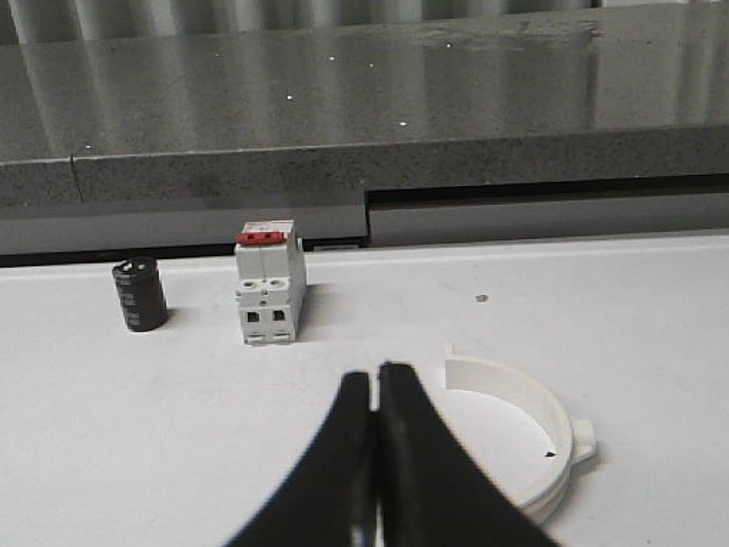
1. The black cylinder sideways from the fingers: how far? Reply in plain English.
Laterally, the black cylinder lies away from the gripper tips by 16.8 centimeters left.
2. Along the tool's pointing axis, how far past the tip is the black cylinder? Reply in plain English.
The along-axis distance from the fingertips to the black cylinder works out to 34.7 centimeters.
